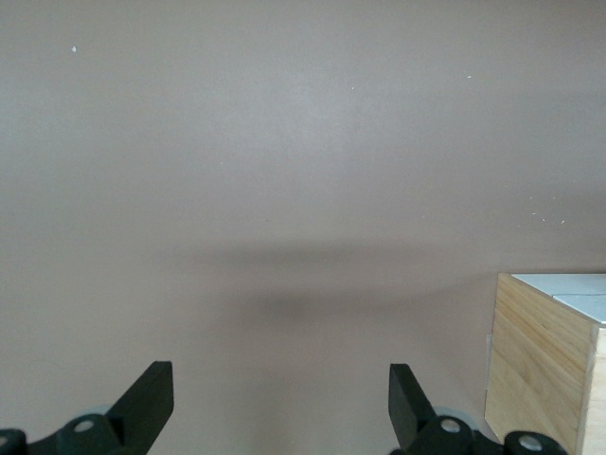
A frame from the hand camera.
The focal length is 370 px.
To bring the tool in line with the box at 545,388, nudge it right.
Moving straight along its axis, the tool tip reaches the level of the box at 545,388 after 275 millimetres.
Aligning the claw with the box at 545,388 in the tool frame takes 308 millimetres to the right and 157 millimetres down.
